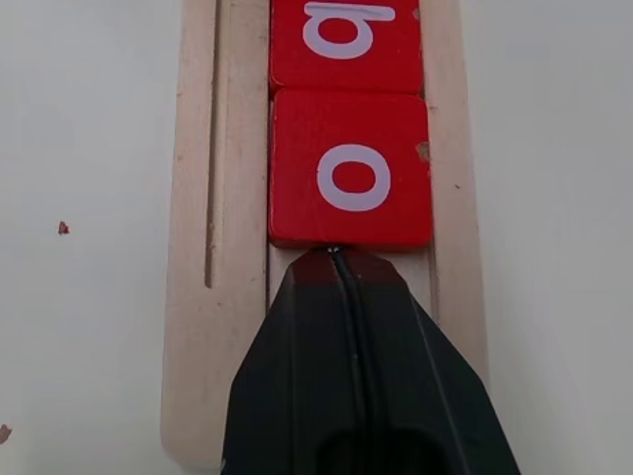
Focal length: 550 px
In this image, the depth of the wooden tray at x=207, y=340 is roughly 9.9cm.
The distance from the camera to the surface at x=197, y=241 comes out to 10.3cm.
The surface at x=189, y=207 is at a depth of 10.5cm.
